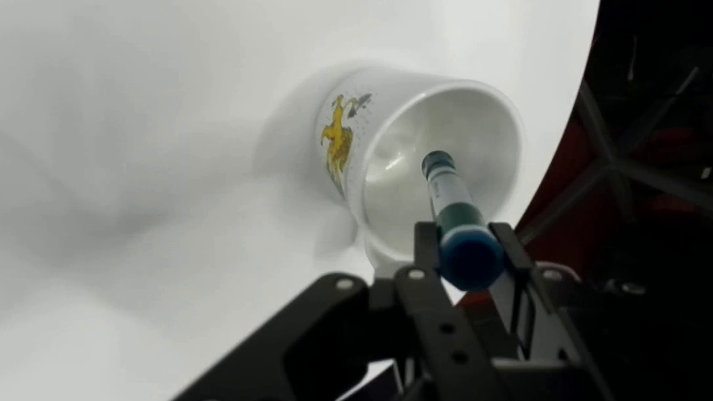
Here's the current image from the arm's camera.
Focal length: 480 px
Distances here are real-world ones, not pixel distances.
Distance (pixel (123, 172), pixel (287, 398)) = 20.8 cm
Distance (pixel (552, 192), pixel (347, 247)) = 141.7 cm
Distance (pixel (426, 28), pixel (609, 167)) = 145.5 cm
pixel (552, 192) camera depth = 159.0 cm
